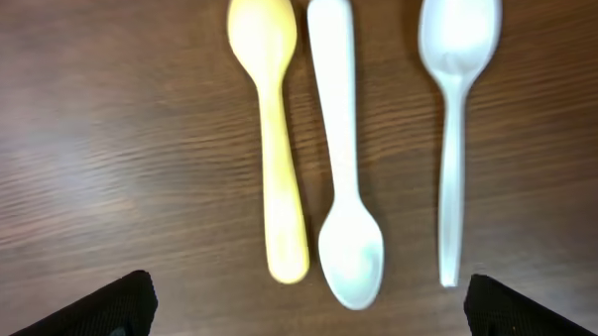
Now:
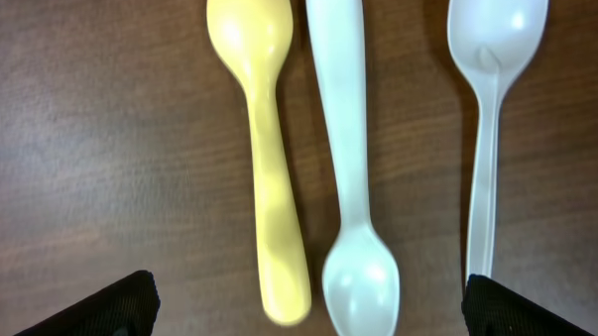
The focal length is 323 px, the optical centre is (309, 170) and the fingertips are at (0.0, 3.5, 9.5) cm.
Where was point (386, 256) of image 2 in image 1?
[372, 227]
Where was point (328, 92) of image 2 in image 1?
[325, 89]
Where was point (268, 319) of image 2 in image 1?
[272, 279]
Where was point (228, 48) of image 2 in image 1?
[244, 54]
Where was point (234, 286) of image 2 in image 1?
[244, 251]
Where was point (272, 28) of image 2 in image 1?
[280, 38]
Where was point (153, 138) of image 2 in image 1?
[179, 125]
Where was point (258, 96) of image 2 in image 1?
[268, 92]
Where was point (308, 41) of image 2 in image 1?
[309, 48]
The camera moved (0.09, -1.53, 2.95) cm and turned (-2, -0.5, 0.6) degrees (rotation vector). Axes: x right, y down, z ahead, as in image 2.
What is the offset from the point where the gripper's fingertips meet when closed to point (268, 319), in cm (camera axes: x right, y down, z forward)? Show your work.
In image 1: (272, 279)
Lens distortion: small
Corrected for the turn = (272, 279) rotated by (2, 0.5, -0.6) degrees = (276, 267)
Parallax in y = 267 − 319 = -52 px
Pixels from centre = 267 − 170 = 97 px
Depth = (focal length × move down − pixels from centre × move ahead) ÷ parallax = (323 × (-1.53) − 97 × 2.95) ÷ (-52) = (-494.19 − 286.15) ÷ (-52) = -780.34 ÷ (-52) = 15.0 cm
Right of the camera = (x − centre x) × depth ÷ focal length = (268 − 309) × 15.0 ÷ 323 = -1.9 cm
Down from the camera = (y − centre y) × depth ÷ focal length = (319 − 170) × 15.0 ÷ 323 = 6.9 cm
From the fingertips = (right, down, depth) − fingertips = (-1.9, 6.9, 15.0) − (0.0, 3.5, 9.5) = (-1.9, 3.4, 5.5) cm
Is that point where the fingertips would close? no
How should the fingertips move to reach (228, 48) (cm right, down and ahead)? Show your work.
In image 1: (244, 54)
Lens distortion: small
Corrected for the turn = (244, 54) rotated by (2, 0.5, -0.6) degrees = (245, 42)
Parallax in x = 245 − 228 = 17 px
Pixels from centre = 245 − 309 = -64 px
Depth = (focal length × move right − pixels from centre × move ahead) ÷ parallax = (323 × 0.09 − (-64) × 2.95) ÷ 17 = (29.07 − (-188.8)) ÷ 17 = 217.87 ÷ 17 = 12.8 cm
Right of the camera = (x − centre x) × depth ÷ focal length = (228 − 309) × 12.8 ÷ 323 = -3.2 cm
Down from the camera = (y − centre y) × depth ÷ focal length = (48 − 170) × 12.8 ÷ 323 = -4.8 cm
From the fingertips = (right, down, depth) − fingertips = (-3.2, -4.8, 12.8) − (0.0, 3.5, 9.5) = (-3.2, -8.3, 3.3) cm
Is that point where the fingertips would close? no
